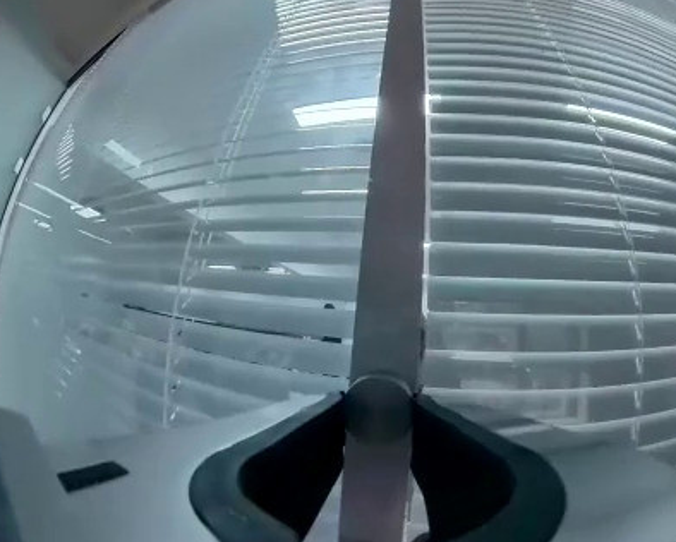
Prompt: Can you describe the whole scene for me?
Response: A gripper with two dark fingers is around a tall grey upright bar in front of glass. White horizontal blinds hang on both sides of the bar, and bright ceiling lights reflect in the glass. A small dark rectangle lies on a pale surface at the lower left.

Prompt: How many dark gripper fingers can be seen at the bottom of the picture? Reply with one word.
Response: Two

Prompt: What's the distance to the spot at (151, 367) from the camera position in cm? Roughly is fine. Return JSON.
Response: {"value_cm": 19}

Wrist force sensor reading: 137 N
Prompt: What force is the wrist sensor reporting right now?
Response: 137 N

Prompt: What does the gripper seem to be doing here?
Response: Gripping or reaching for an upright bar

